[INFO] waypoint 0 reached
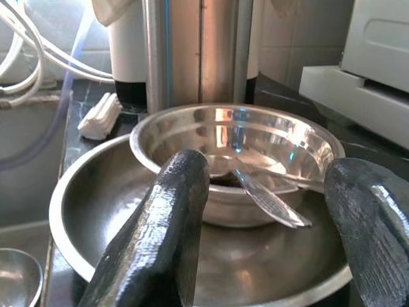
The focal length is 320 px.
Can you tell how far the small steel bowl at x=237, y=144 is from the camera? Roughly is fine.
approx. 27 centimetres
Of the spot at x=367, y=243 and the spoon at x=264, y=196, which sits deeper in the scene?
the spoon at x=264, y=196
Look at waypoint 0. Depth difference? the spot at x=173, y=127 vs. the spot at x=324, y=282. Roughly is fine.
approx. 12 centimetres
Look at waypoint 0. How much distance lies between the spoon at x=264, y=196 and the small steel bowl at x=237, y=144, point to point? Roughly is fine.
approx. 11 centimetres
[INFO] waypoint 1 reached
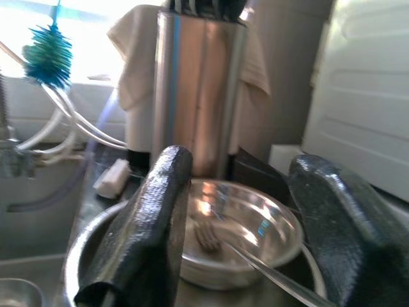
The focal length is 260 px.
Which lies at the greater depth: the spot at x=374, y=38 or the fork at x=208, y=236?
the spot at x=374, y=38
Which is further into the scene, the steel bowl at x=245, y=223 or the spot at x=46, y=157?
the spot at x=46, y=157
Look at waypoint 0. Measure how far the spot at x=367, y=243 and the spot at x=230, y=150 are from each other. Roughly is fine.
approx. 20 centimetres
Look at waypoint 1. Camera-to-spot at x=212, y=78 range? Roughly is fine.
approx. 32 centimetres
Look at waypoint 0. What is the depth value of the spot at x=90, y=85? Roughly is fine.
approx. 48 centimetres
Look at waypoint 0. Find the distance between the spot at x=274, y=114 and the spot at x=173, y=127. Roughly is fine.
approx. 9 centimetres
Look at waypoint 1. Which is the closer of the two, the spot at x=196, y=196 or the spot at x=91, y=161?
the spot at x=196, y=196
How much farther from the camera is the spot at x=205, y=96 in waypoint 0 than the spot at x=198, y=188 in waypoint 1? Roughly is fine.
5 centimetres
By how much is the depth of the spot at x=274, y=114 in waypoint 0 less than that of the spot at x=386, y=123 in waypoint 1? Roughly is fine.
10 centimetres
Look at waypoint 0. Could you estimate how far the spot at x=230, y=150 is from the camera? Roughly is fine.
approx. 26 centimetres
